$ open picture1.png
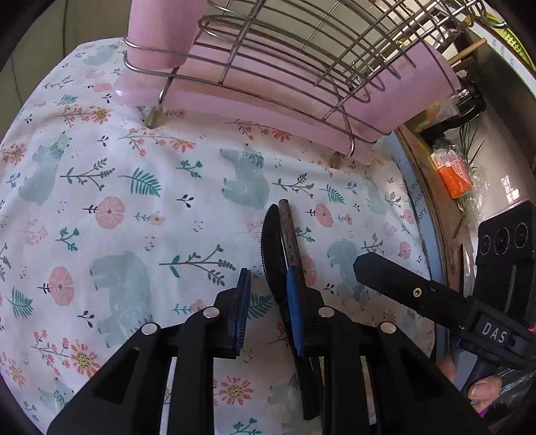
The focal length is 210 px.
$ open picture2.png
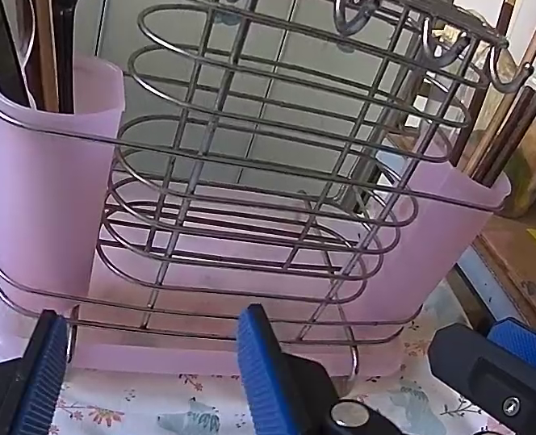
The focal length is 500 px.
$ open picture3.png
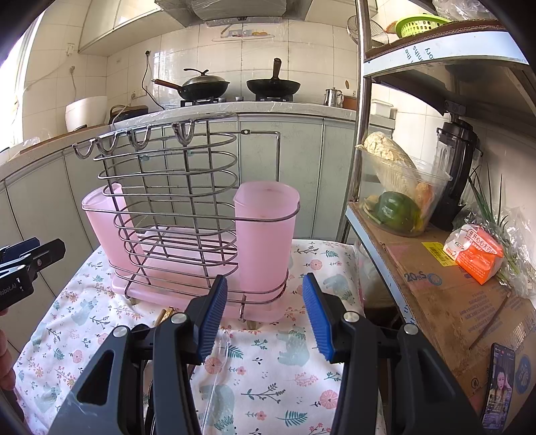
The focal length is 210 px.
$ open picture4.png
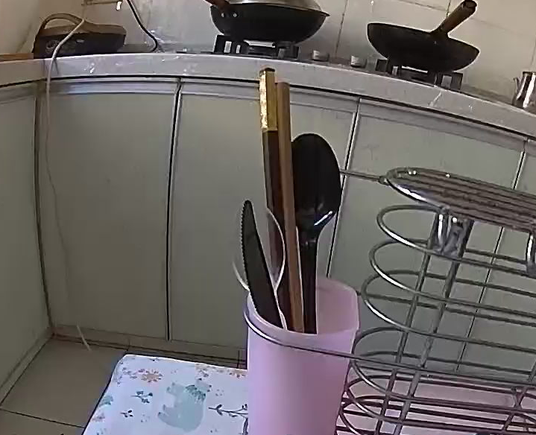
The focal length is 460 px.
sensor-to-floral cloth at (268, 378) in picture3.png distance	18.2 cm
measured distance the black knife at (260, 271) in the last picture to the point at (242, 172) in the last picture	81.6 cm
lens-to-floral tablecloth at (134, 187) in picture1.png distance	11.1 cm
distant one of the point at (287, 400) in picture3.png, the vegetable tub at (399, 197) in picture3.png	the vegetable tub at (399, 197) in picture3.png
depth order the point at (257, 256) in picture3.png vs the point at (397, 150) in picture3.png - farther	the point at (397, 150) in picture3.png
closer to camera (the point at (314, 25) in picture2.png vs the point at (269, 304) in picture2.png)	the point at (269, 304) in picture2.png
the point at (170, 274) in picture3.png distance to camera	26.7 cm
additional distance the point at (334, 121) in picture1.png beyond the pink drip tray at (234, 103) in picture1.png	4.1 cm
